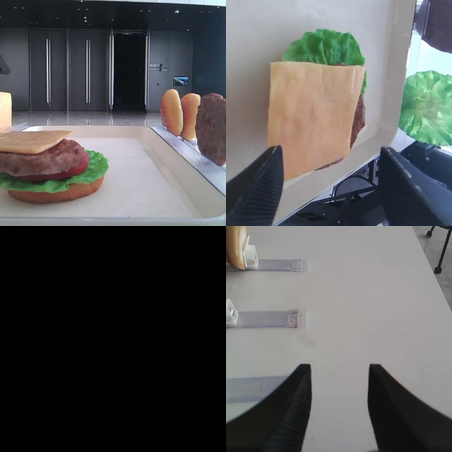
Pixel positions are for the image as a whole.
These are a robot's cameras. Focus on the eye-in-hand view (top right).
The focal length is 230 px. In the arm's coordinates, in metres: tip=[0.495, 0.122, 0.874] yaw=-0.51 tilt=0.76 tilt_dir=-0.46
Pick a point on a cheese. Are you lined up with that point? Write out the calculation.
Cheese: pixel (313, 104)
Spot straight below the gripper: (283, 128)
Gap right in the picture ~ 0.026 m
Gap up in the picture ~ 0.011 m
Picture right, in the arm's axes = (cos(yaw), sin(yaw)) = (cos(-0.51), sin(-0.51)) = (0.873, -0.488)
Picture up, in the arm's axes = (-sin(yaw), cos(yaw)) = (0.488, 0.873)
Move = gap right * picture right + gap up * picture up = 0.026 * (0.873, -0.488) + 0.011 * (0.488, 0.873) = (0.028, -0.003) m
New position = tip + move = (0.495, 0.122) + (0.028, -0.003) = (0.523, 0.119) m
Distance to move = sqrt(0.028**2 + (-0.003)**2) = 0.028 m
Lined up (within 0.02 m)? 0.028 >= 0.02, so no
